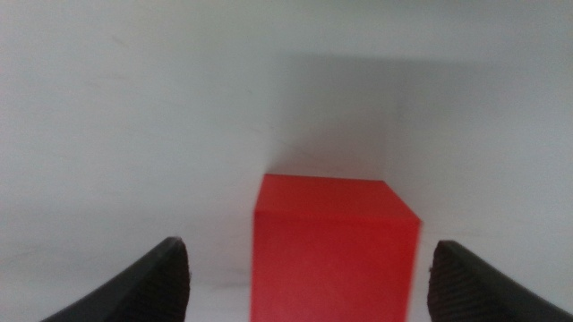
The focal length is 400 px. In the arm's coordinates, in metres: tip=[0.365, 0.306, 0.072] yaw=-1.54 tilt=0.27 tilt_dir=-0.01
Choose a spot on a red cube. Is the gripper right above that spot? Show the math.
Red cube: at (336, 246)
Spot straight below the gripper: (305, 272)
Offset right in the image ≈ 0.008 m
Offset up in the image ≈ 0.009 m
Image right, in the arm's axes = (cos(yaw), sin(yaw)) = (cos(-1.54), sin(-1.54)) = (0.031, -1.000)
Image up, in the arm's axes = (-sin(yaw), cos(yaw)) = (1.000, 0.031)
Move = offset right × image right + offset up × image up = 0.008 × (0.031, -1.000) + 0.009 × (1.000, 0.031) = (0.009, -0.008) m
New position = tip + move = (0.365, 0.306) + (0.009, -0.008) = (0.374, 0.298) m
Length of the move = √(0.009² + (-0.008)²) = 0.012 m
Lined up (within 0.02 m)? 0.012 < 0.02, so yes
